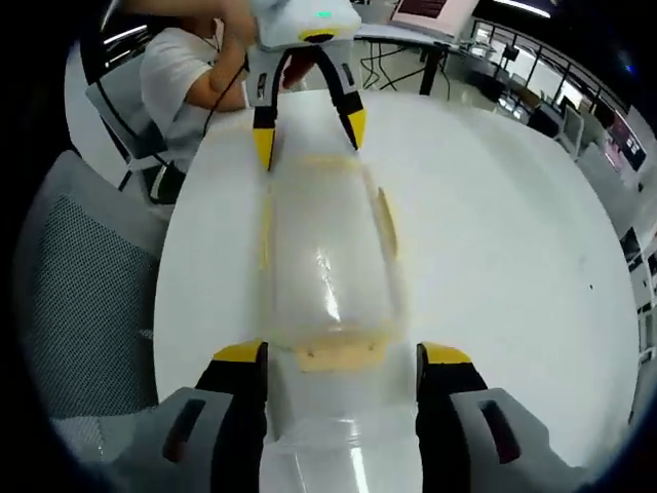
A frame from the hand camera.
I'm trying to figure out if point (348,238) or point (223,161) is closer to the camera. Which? point (348,238)
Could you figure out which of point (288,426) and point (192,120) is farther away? point (192,120)
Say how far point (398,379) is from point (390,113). 14.9 inches
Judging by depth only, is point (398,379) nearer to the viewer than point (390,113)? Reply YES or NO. YES
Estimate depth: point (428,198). 8.5 inches
